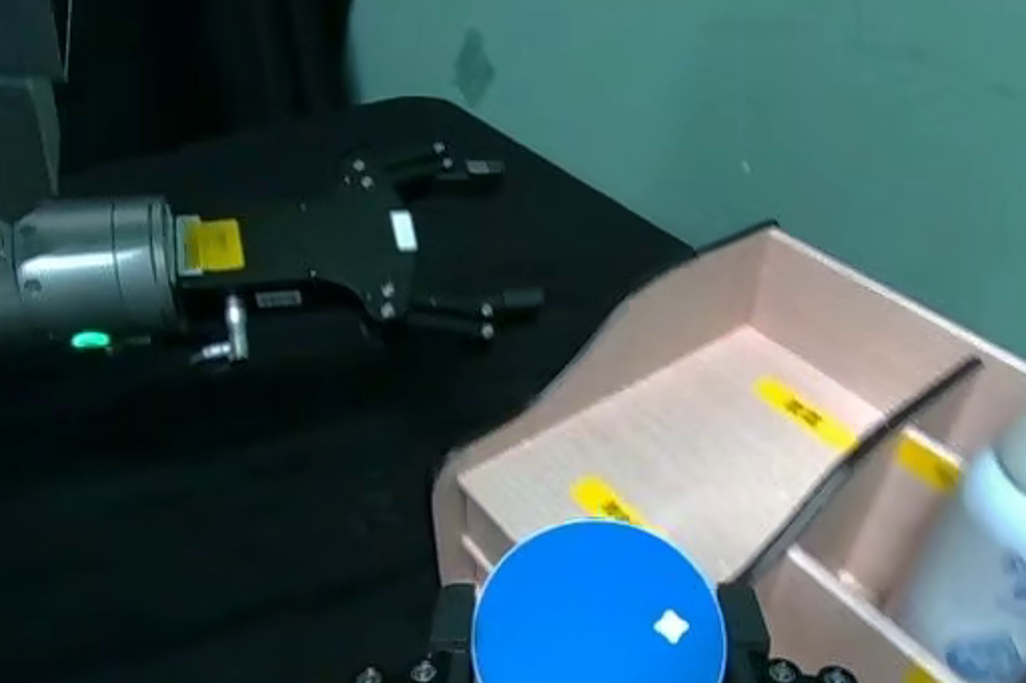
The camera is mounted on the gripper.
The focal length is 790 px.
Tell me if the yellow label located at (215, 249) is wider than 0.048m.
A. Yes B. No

B. No

